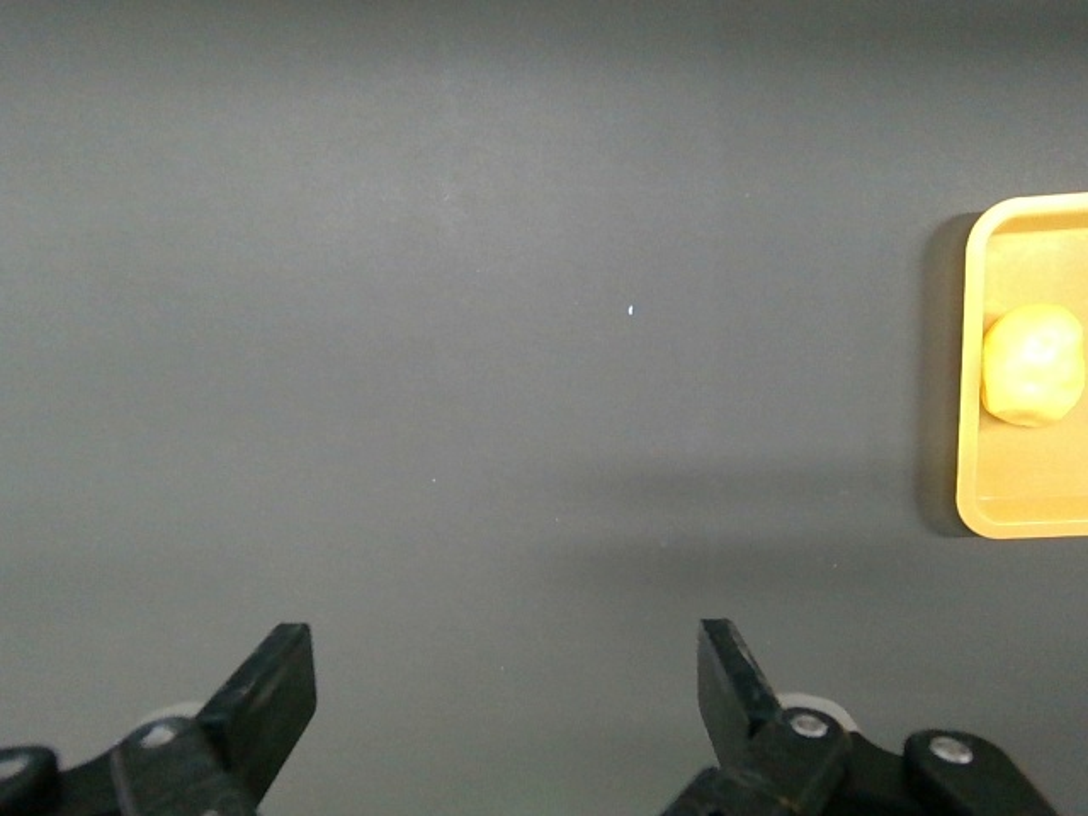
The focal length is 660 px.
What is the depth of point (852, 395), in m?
0.536
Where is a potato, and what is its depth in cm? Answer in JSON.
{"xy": [1032, 366], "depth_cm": 47.4}
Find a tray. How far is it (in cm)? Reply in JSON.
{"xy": [1003, 510], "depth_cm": 53.2}
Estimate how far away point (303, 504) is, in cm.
57.5
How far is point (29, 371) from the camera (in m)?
0.566
